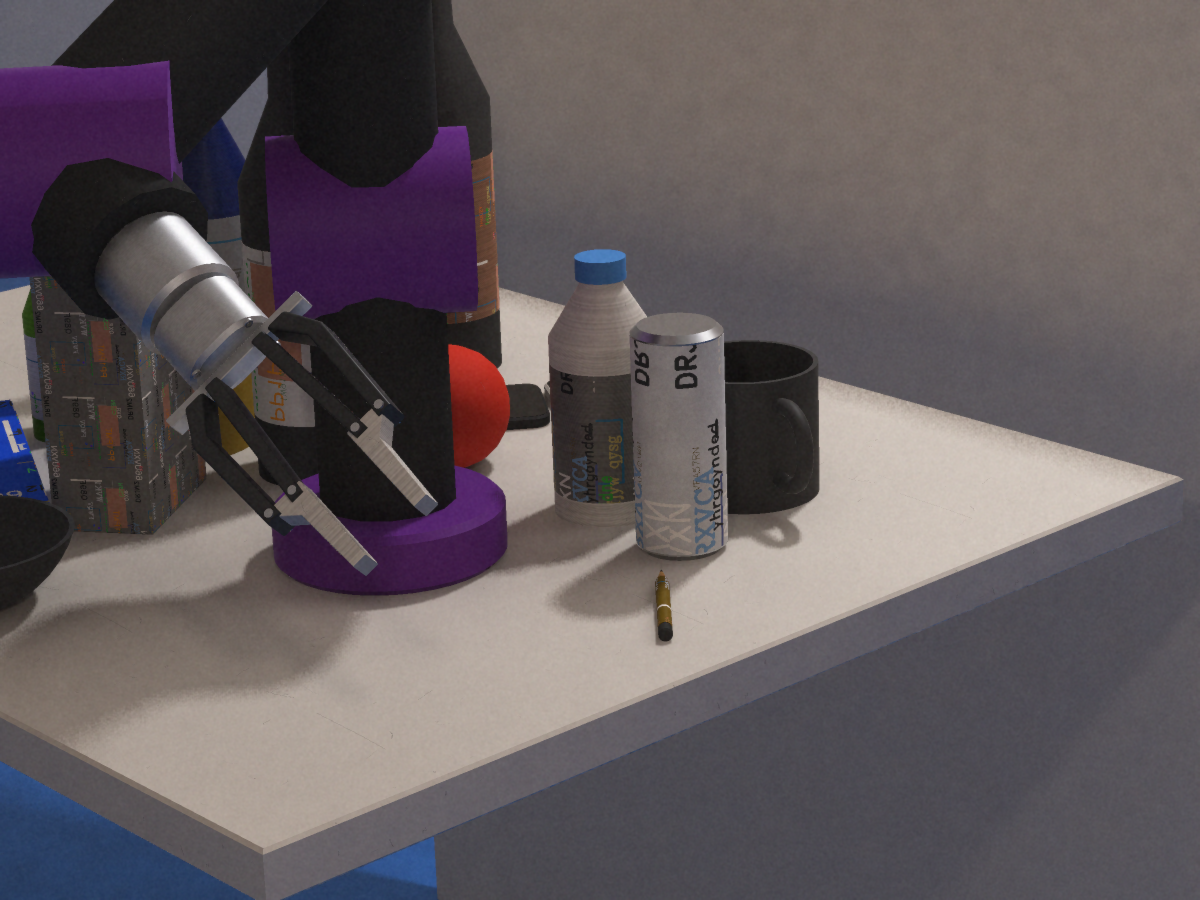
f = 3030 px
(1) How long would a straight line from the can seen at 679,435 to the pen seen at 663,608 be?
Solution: The distance is about 0.11m.
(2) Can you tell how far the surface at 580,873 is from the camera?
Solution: Somewhere near 2.62m.
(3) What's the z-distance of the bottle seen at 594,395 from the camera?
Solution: Depth: 1.76m.
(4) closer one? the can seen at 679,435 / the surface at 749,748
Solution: Should be the can seen at 679,435.
